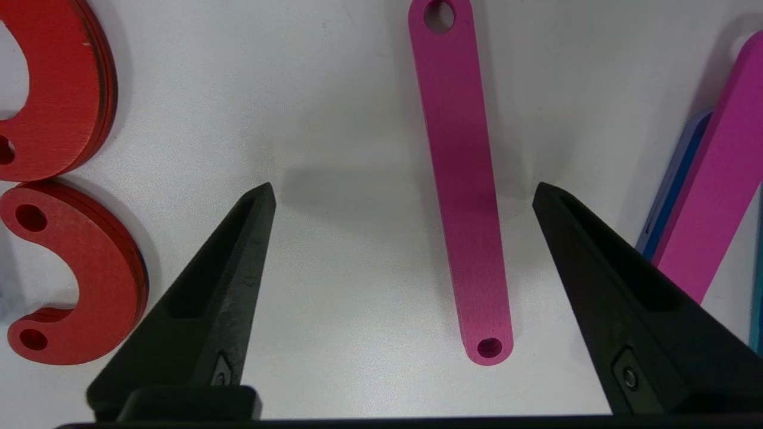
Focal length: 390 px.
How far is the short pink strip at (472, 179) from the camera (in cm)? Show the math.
Real size ≈ 1.8 cm
Endpoints: (435, 185), (494, 177)
Size in the image = √((494 − 435)² + (185 − 177)²) = 60 px
Distance = focal length × real size ÷ size in the image = 390 × 1.8 ÷ 60 = 11.7 cm
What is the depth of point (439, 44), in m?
0.11
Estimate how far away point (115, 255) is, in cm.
12.9
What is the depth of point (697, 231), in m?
0.12
